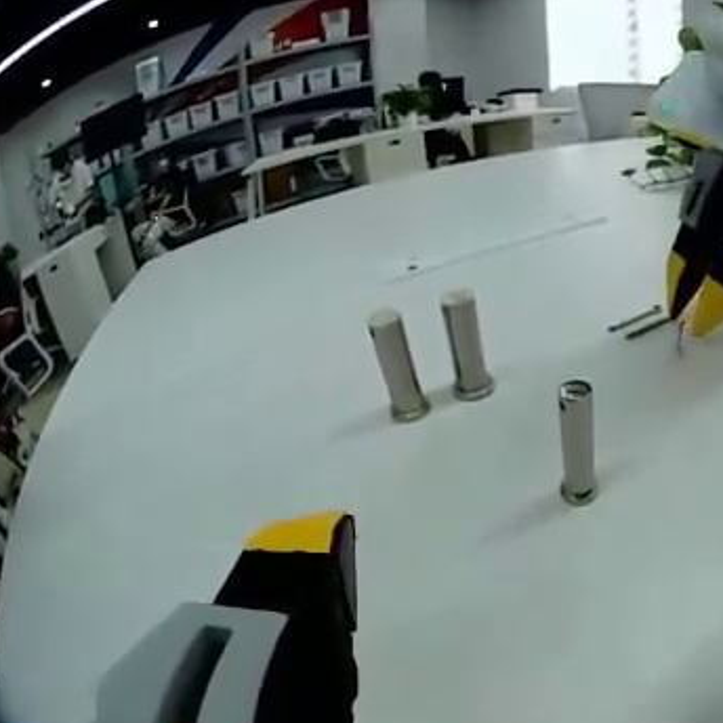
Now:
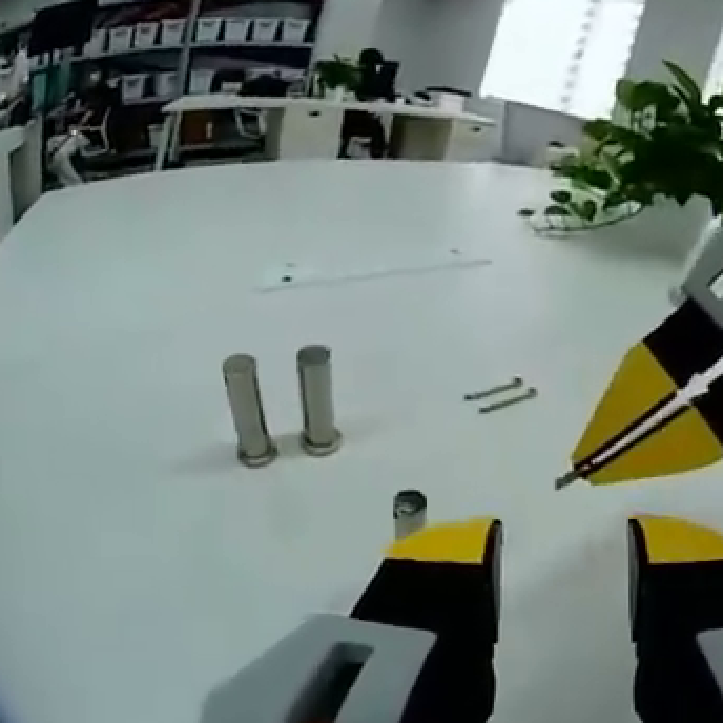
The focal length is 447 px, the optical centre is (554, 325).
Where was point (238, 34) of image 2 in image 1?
[295, 91]
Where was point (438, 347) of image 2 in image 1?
[573, 294]
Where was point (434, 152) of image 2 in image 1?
[522, 147]
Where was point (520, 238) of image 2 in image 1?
[628, 195]
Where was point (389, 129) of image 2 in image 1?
[472, 141]
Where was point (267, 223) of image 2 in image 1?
[380, 230]
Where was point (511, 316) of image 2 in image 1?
[637, 258]
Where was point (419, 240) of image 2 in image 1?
[532, 214]
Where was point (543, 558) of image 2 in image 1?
[711, 456]
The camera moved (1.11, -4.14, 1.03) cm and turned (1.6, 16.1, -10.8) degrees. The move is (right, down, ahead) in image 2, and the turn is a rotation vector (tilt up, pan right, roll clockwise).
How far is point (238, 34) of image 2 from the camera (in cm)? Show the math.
Match in image 1: (295, 91)
Lens distortion: too large to triangulate
Depth ~ 296.8 cm
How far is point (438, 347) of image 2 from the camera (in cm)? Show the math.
Match in image 1: (573, 294)
Lens distortion: small
With the camera's turn undone = (573, 294) rotated by (-1.6, -16.1, 10.8) degrees = (451, 298)
Disparity in y = 298 - 347 = -49 px
Pixels from centre = 298 - 325 = -27 px
Depth = (focal length * move down - pixels from centre * move ahead) / disparity = (447 * (-4.14) - (-27) * 1.03) / (-49) = (-1850.58 - (-27.81)) / (-49) = -1822.77 / (-49) = 37.2 cm
